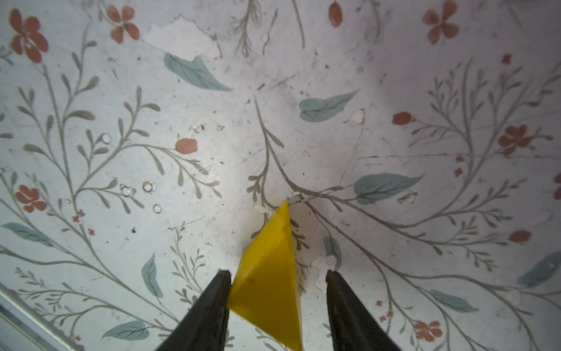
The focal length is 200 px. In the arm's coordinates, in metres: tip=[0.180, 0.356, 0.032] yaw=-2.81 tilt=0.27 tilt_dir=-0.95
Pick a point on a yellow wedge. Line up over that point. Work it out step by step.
Yellow wedge: at (266, 282)
Where the gripper would land: (276, 283)
Error right in the image ≈ -0.002 m
Error up in the image ≈ 0.012 m
Image right, in the arm's axes = (cos(yaw), sin(yaw)) = (cos(-2.81), sin(-2.81)) = (-0.946, -0.326)
Image up, in the arm's axes = (-sin(yaw), cos(yaw)) = (0.326, -0.946)
Move = error right × image right + error up × image up = -0.002 × (-0.946, -0.326) + 0.012 × (0.326, -0.946) = (0.006, -0.011) m
Target = tip + move = (0.180, 0.356) + (0.006, -0.011) = (0.186, 0.345) m
Length of the move = √(0.006² + (-0.011)²) = 0.013 m
Already lined up (within 0.02 m)? 0.013 < 0.02, so yes
